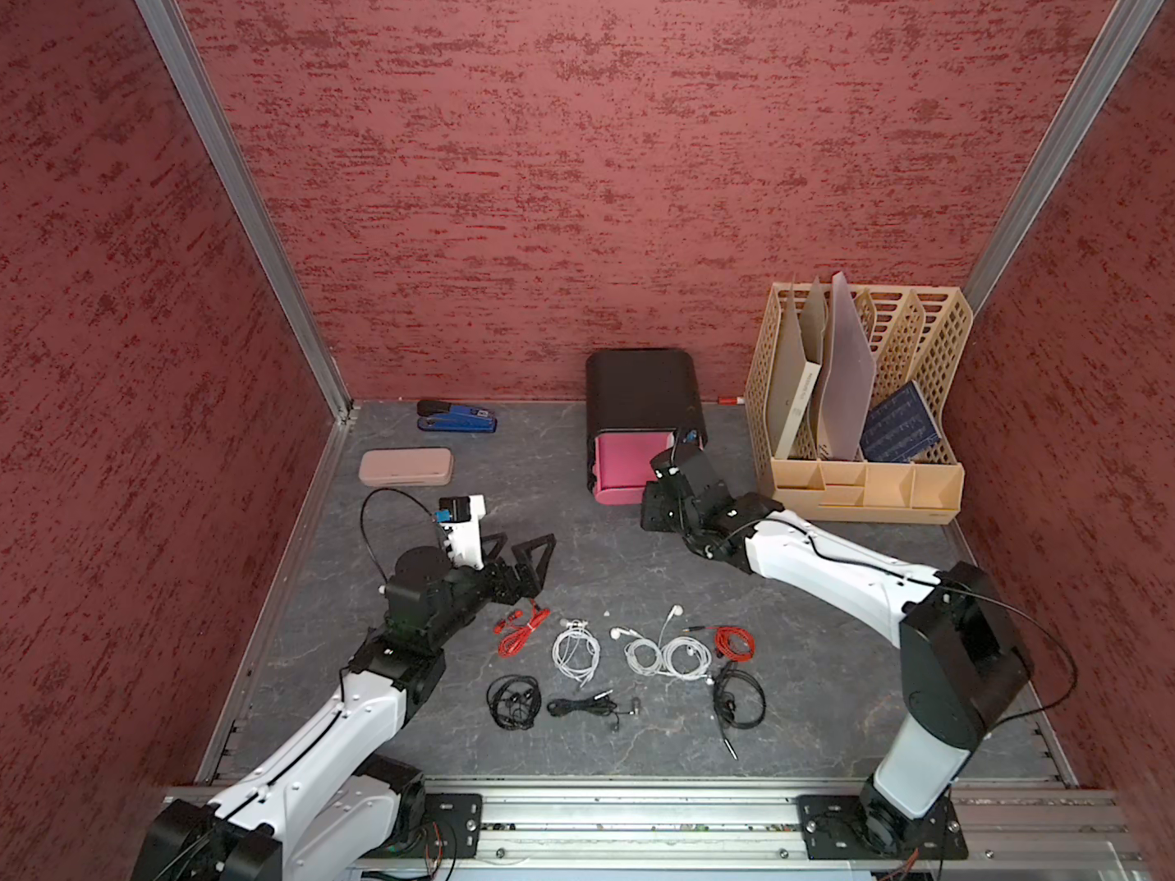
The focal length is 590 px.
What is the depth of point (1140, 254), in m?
0.743
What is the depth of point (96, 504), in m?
0.663
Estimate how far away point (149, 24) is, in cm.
73.0
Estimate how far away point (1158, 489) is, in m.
0.719
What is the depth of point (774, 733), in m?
0.832
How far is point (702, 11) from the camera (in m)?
0.735
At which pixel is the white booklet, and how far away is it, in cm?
(800, 405), 92.7 cm
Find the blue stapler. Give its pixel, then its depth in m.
(446, 417), 1.186 m
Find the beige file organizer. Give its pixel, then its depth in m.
(918, 333), 1.024 m
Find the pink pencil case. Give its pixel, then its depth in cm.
(383, 466), 110.4 cm
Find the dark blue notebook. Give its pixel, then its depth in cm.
(901, 428), 103.5 cm
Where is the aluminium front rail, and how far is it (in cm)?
(545, 835), 76.3 cm
